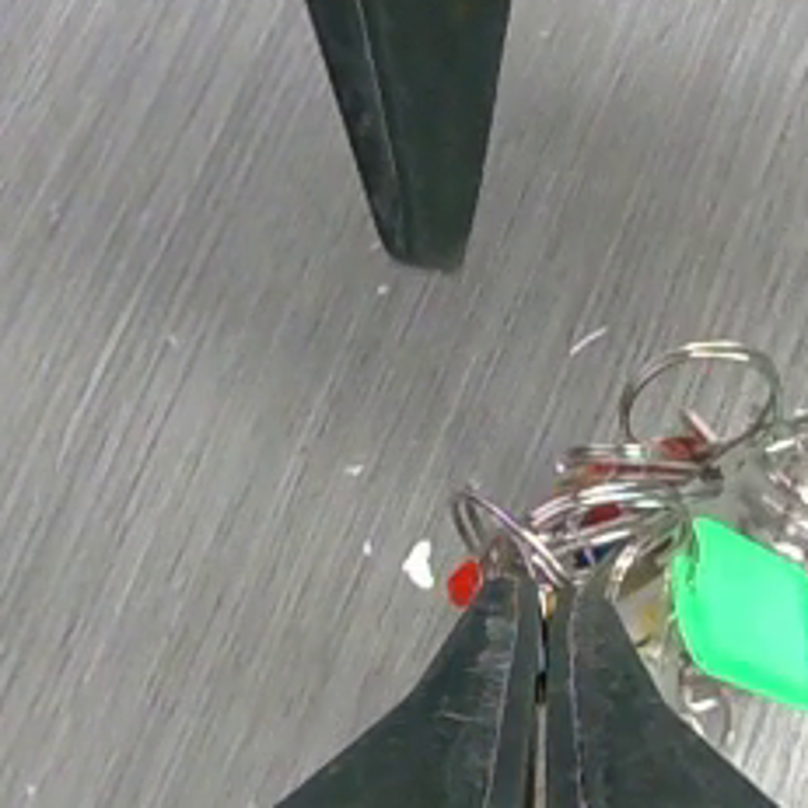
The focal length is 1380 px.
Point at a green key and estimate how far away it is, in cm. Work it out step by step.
Location: (757, 634)
Endpoints: (728, 684), (785, 560)
Apparent size = sqrt((785 - 728)^2 + (684 - 560)^2) = 136 px
Actual size ≈ 1.8 cm
Depth = focal length * actual size / apparent size = 1380 * 1.8 / 136 = 18.3 cm
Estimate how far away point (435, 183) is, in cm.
16.5
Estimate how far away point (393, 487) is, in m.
0.314
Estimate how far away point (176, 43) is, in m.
0.352
